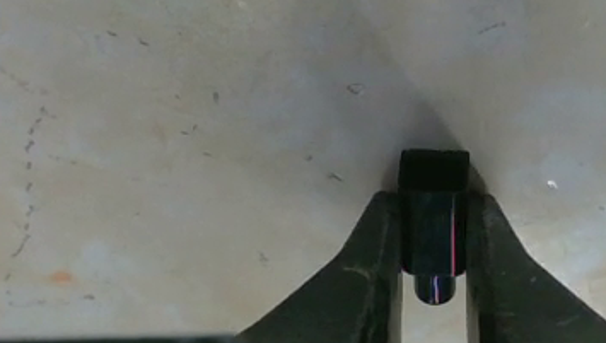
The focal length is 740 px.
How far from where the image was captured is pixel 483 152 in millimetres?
137

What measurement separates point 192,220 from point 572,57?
0.290 feet

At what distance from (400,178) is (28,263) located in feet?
0.315

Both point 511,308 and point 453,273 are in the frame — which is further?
point 453,273

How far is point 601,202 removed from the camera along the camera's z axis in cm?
13.9

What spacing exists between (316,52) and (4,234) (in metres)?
0.093

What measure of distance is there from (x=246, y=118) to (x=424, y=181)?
0.036 metres

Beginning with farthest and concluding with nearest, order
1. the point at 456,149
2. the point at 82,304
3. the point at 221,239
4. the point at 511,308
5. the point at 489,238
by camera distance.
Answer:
the point at 82,304
the point at 221,239
the point at 456,149
the point at 489,238
the point at 511,308

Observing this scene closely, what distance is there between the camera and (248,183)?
0.511 ft

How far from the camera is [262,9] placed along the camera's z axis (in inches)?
5.01

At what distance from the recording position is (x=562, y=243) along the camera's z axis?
149 millimetres

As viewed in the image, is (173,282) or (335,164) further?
(173,282)

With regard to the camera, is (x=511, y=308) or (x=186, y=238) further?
(x=186, y=238)

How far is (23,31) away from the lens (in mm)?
142

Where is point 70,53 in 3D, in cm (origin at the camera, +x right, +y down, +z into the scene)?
(-4.1, -2.2, 14.2)

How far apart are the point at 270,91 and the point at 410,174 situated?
31 mm

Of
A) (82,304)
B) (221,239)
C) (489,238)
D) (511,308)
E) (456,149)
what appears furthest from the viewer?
(82,304)

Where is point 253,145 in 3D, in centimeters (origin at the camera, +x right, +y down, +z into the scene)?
(-0.9, -0.5, 14.8)

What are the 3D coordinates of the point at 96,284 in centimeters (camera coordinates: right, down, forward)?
(-4.7, 2.6, 18.8)

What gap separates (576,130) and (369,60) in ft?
0.131

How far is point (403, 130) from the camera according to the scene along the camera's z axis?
13.8cm

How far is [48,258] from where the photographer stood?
18.5cm

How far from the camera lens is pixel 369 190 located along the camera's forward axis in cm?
15.0
